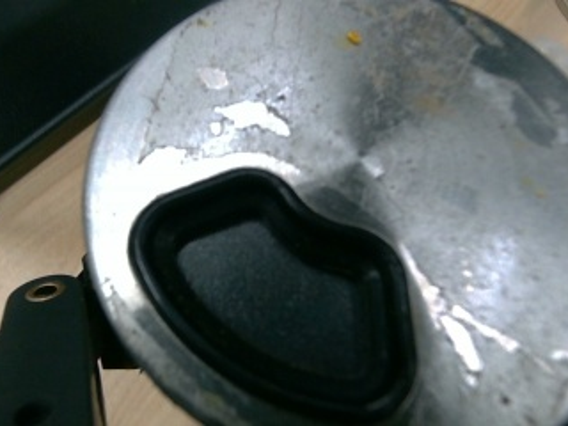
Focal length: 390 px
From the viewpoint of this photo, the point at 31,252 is 186 millimeters away.
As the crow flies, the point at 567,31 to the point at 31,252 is 348 millimeters.
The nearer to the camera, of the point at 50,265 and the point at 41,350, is the point at 41,350.
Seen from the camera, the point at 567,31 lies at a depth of 258 millimeters.
